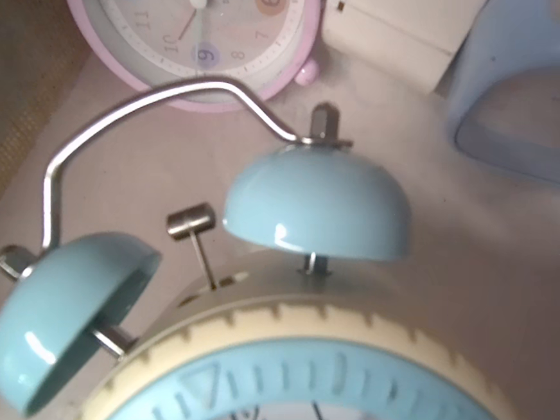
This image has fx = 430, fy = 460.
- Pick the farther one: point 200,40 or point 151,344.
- Point 200,40.
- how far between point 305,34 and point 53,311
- 11.6 cm.
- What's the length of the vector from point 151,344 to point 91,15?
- 12.8 cm.
